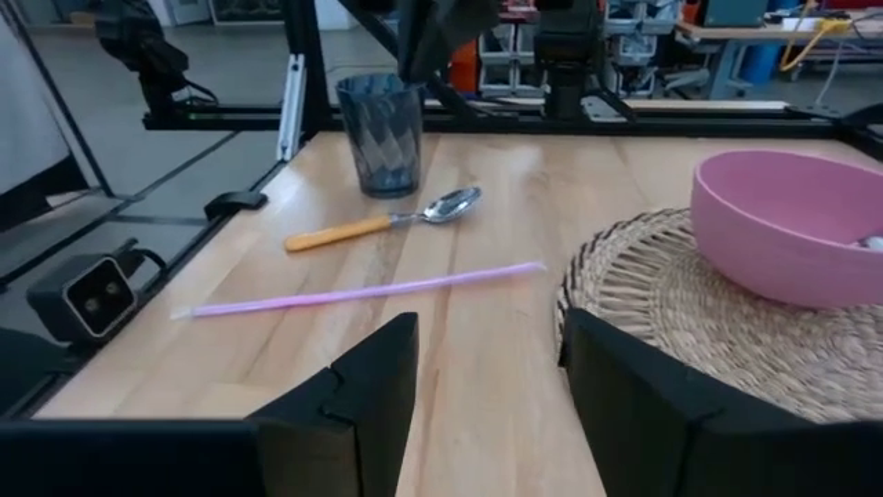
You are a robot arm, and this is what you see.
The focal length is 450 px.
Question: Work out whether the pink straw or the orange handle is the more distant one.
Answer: the orange handle

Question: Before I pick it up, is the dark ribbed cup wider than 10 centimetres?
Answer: no

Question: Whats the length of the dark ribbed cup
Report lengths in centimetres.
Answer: 12.9 centimetres

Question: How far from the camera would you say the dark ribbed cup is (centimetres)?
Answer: 42.3 centimetres

